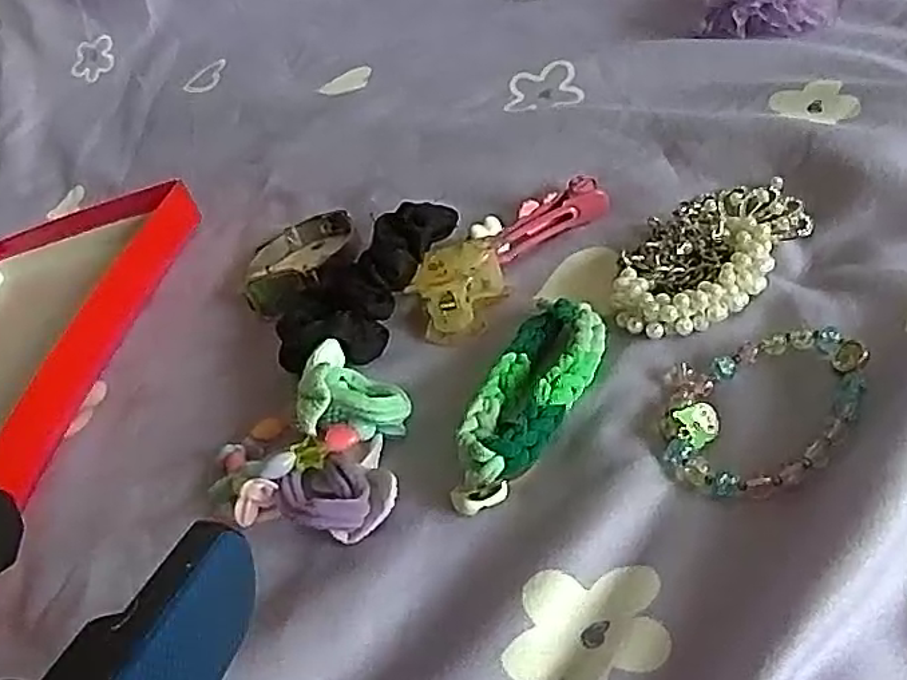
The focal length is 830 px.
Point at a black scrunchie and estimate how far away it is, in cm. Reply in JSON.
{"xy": [348, 297], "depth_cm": 30.9}
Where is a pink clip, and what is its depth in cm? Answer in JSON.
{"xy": [542, 218], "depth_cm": 33.6}
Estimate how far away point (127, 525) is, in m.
0.261
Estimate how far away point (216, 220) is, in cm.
43.1
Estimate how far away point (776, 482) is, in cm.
21.9
